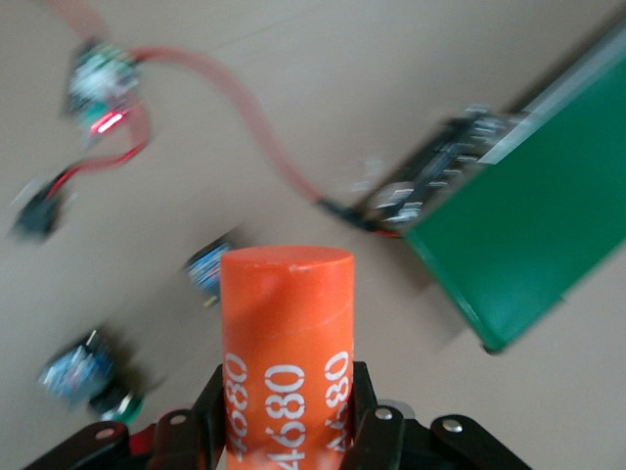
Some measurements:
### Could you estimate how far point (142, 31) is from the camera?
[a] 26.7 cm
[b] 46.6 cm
a

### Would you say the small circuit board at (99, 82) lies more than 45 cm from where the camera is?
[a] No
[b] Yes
a

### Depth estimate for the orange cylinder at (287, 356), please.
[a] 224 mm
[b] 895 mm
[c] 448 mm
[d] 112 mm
d

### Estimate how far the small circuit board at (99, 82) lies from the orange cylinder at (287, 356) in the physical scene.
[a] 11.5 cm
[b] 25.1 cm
b

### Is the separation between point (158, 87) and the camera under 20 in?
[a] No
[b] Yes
b

